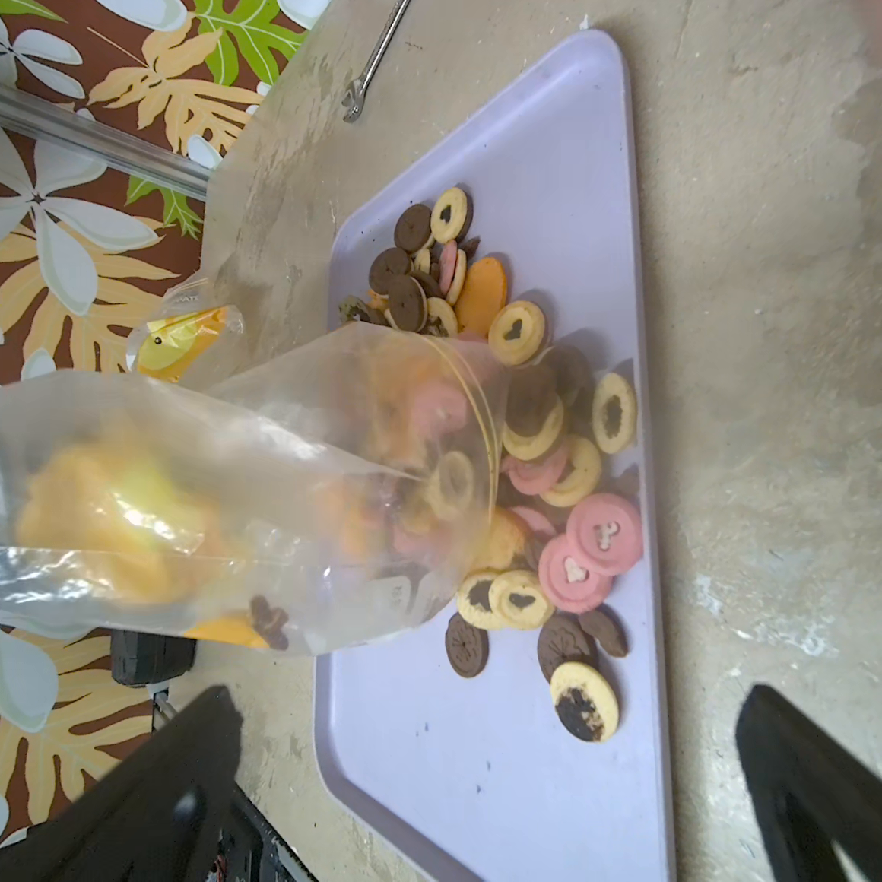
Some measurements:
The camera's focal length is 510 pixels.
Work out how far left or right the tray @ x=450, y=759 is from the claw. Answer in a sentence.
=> Taken left-right from the claw, the tray is located 2.0 cm left.
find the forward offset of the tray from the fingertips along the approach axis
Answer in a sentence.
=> Moving straight along its axis, the tool tip reaches the level of the tray after 10.8 cm.
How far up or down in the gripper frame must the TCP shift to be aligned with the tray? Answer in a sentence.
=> In the gripper's frame, the tray sits relative to its pointing line, up or down, at 18.5 cm down.
